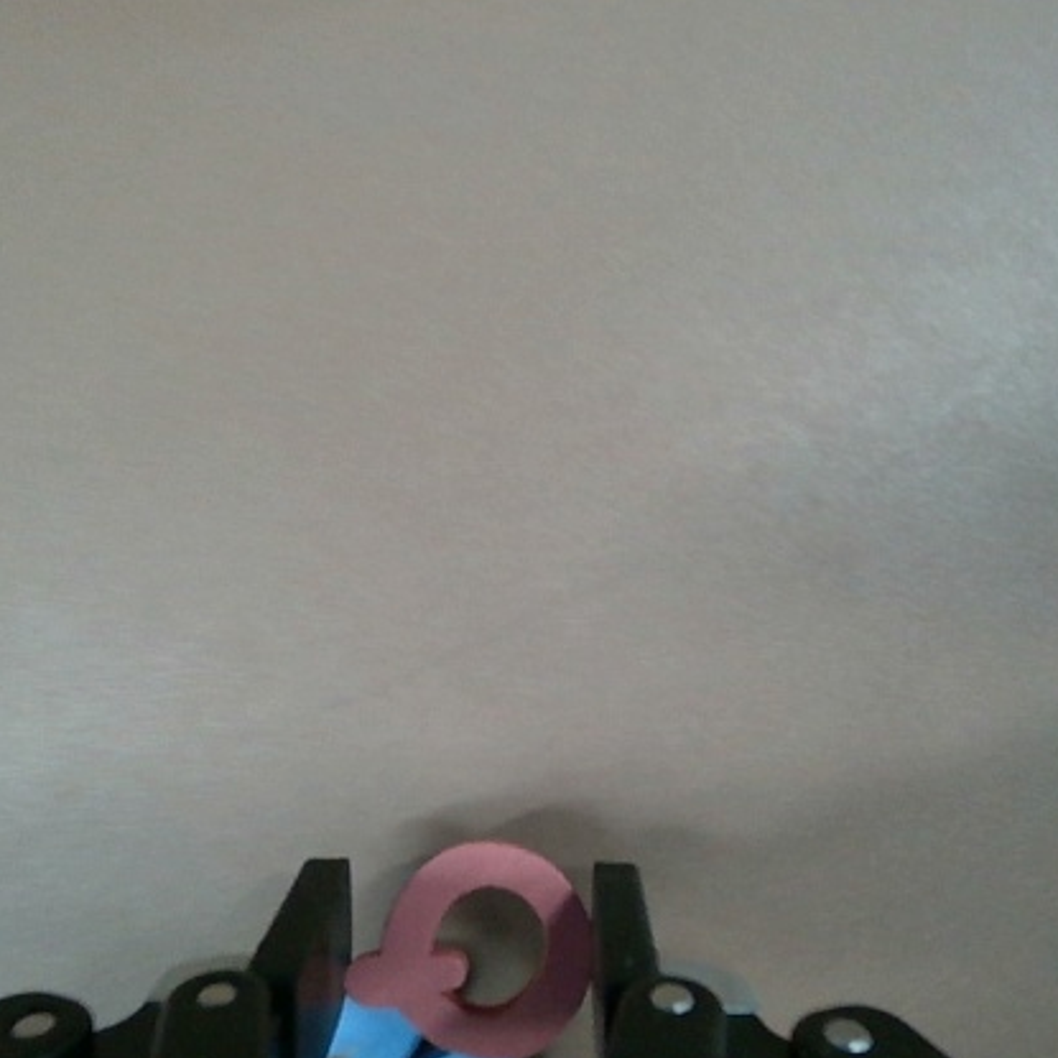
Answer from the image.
The red Q-shaped letter less wide than 0.78in? Yes or no? No
